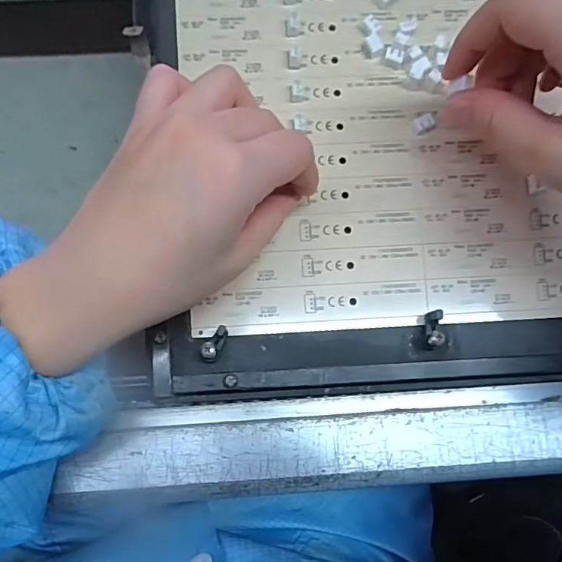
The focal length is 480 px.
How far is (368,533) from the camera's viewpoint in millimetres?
424

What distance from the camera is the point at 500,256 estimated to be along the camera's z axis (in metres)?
0.281

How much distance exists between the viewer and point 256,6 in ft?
1.013

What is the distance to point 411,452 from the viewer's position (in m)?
0.240

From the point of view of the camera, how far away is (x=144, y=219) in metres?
0.195

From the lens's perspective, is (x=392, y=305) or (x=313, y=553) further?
(x=313, y=553)

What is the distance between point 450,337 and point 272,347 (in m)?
0.099

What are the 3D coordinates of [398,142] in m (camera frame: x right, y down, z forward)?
(0.065, -0.073, 0.293)

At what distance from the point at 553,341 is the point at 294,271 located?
0.147 m

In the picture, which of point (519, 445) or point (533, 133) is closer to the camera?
point (533, 133)

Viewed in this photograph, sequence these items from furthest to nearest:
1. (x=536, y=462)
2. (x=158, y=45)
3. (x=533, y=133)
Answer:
(x=158, y=45) > (x=536, y=462) > (x=533, y=133)

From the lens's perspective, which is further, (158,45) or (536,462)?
(158,45)

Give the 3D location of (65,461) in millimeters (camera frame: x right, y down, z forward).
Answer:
(-110, 93, 227)

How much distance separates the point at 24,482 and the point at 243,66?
0.249m

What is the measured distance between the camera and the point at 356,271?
274 millimetres

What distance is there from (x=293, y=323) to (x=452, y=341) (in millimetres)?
89

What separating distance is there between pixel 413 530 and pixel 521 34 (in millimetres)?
436

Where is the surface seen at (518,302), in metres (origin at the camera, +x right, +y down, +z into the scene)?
(0.132, 0.016, 0.274)

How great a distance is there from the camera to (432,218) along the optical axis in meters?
0.283

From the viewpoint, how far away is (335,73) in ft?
0.988

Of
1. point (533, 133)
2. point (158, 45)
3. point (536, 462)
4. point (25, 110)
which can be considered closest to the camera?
point (533, 133)

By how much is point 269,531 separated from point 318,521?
0.153ft

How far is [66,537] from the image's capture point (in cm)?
41.8
